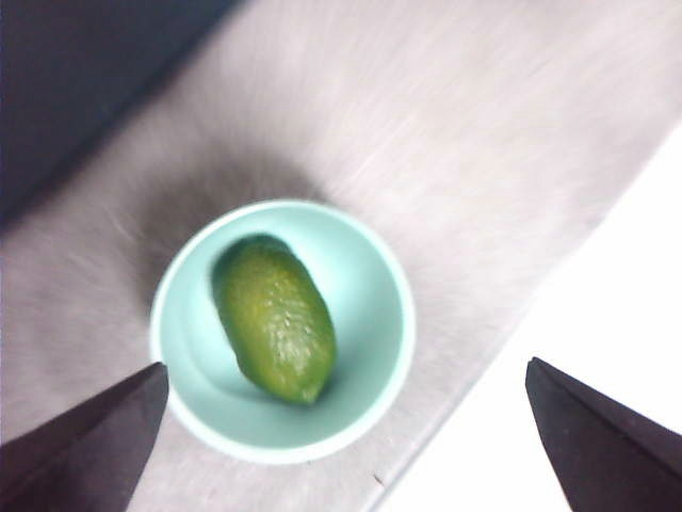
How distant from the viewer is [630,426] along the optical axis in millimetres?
86

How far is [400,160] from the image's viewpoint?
0.29 m

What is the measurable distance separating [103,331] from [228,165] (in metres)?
0.11

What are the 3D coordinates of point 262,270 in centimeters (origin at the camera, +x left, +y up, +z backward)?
(4.2, -0.7, -23.3)

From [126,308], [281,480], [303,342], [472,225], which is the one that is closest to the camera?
[303,342]

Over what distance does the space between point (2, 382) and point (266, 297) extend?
0.474ft

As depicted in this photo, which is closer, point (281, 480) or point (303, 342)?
point (303, 342)

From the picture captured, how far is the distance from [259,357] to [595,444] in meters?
0.17

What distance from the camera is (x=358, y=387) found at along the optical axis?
0.25m

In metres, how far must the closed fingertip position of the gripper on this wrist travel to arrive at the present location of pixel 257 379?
0.13

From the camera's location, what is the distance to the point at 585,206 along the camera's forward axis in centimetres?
32.7

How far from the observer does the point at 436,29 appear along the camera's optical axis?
295 millimetres

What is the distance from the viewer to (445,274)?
0.998ft

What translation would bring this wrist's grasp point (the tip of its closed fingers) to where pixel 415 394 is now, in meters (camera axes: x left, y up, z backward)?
(-0.040, -0.056, -0.178)

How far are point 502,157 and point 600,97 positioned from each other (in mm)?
84

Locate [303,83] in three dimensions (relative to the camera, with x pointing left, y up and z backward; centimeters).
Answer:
(2.6, 9.9, -27.8)

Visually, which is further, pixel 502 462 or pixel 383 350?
pixel 502 462

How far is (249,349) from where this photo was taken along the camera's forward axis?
0.768 feet

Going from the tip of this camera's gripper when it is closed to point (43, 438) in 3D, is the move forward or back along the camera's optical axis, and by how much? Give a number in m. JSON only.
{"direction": "back", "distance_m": 0.038}

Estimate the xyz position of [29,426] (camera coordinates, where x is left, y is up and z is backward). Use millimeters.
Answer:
(165, -87, -250)

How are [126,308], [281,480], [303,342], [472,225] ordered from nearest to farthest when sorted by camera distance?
[303,342]
[126,308]
[281,480]
[472,225]

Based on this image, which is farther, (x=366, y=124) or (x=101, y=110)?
(x=366, y=124)

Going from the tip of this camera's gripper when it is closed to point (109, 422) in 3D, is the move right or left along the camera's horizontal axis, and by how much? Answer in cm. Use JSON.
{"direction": "left", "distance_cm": 4.8}

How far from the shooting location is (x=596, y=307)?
33.3 cm

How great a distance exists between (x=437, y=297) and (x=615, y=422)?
216 millimetres

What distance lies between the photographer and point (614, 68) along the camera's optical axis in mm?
328

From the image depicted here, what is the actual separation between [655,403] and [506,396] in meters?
0.12
